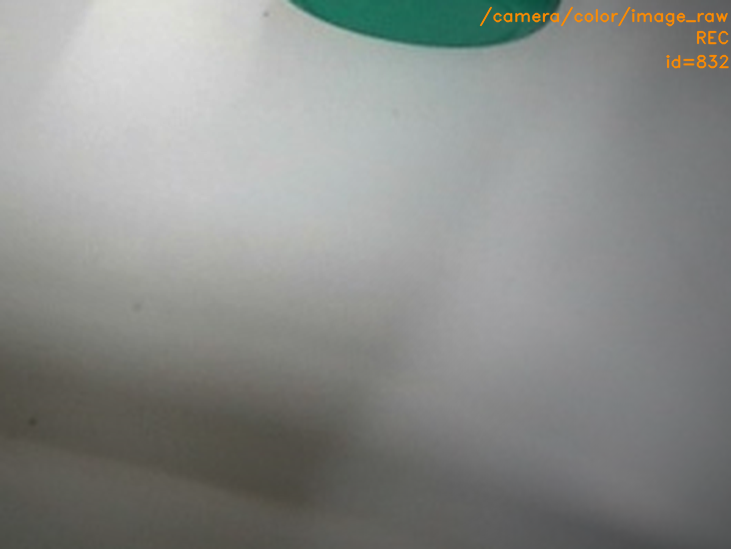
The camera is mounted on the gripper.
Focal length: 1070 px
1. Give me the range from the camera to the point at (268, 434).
about 0.158 meters
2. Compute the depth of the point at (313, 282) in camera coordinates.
about 0.157 meters
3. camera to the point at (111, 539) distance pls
about 0.133 meters
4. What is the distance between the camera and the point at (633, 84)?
about 0.147 meters
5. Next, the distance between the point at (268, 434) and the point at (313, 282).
about 0.023 meters
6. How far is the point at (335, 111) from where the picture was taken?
about 0.157 meters
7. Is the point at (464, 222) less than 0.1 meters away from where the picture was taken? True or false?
false
